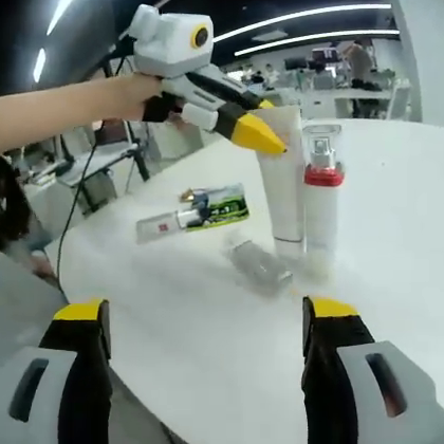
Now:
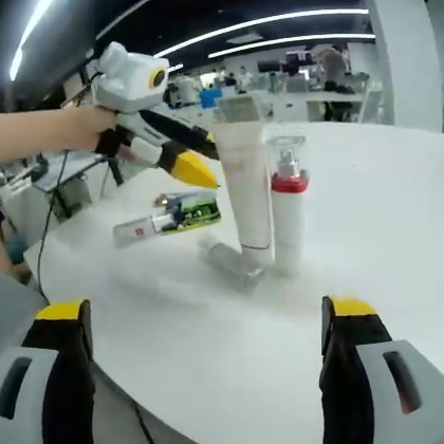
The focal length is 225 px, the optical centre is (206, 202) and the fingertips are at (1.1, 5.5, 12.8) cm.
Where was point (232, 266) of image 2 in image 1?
[258, 267]
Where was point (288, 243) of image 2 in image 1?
[319, 243]
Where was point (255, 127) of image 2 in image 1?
[291, 111]
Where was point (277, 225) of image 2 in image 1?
[310, 222]
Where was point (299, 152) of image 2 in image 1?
[335, 142]
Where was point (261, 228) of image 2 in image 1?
[296, 222]
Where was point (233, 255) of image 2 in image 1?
[260, 255]
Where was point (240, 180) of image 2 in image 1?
[275, 169]
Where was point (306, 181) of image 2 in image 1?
[341, 174]
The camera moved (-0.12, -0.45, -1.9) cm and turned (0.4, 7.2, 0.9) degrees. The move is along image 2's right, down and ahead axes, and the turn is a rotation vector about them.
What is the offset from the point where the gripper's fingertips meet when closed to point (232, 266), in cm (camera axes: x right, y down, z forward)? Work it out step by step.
Match in image 1: (258, 267)
Lens distortion: small
Without the rotation = (258, 267) rotated by (-0.4, -7.2, -0.9) degrees = (230, 267)
Parallax in x = 230 - 232 = -2 px, too small to triangulate
Depth ≈ 27.3 cm
Right of the camera ≈ 3.4 cm
Down from the camera ≈ 8.0 cm
From the fingertips = (right, down, depth) - fingertips = (3.4, 8.0, 27.3) - (1.1, 5.5, 12.8) = (2.3, 2.5, 14.5) cm
Is that point where the fingertips would close? no
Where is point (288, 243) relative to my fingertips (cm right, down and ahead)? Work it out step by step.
Match in image 1: (319, 243)
Lens distortion: too large to triangulate
Depth ≈ 24.1 cm
Right of the camera ≈ 9.3 cm
Down from the camera ≈ 4.7 cm
From the fingertips = (right, down, depth) - fingertips = (9.3, 4.7, 24.1) - (1.1, 5.5, 12.8) = (8.2, -0.8, 11.3) cm
Is that point where the fingertips would close? no
